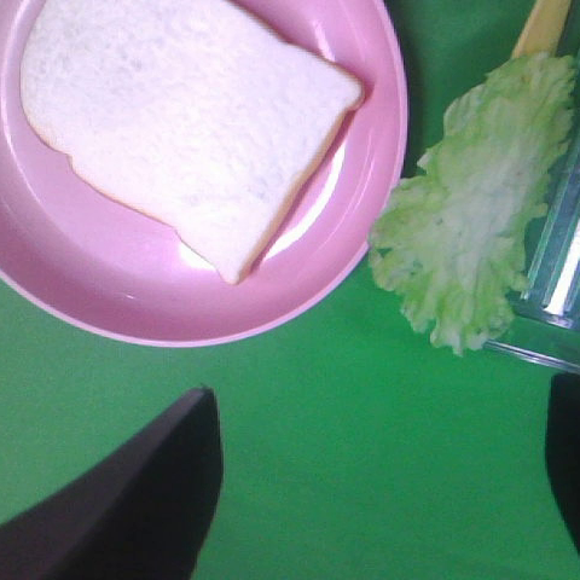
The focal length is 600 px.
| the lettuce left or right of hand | right |
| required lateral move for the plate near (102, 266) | left |
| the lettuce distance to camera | 221 millimeters |
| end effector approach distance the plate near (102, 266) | 169 millimeters |
